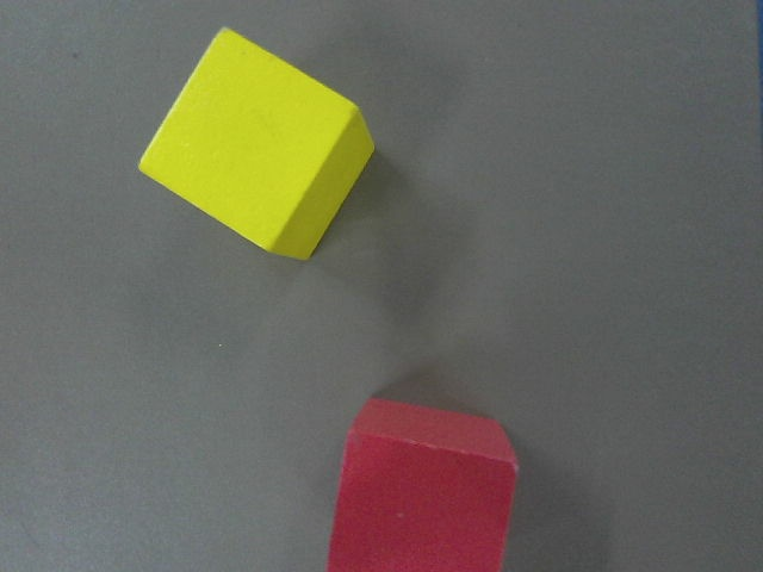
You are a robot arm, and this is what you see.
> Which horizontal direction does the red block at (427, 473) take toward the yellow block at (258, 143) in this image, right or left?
Left
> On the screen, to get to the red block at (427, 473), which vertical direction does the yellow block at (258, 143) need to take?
Down
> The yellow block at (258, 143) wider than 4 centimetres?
Yes
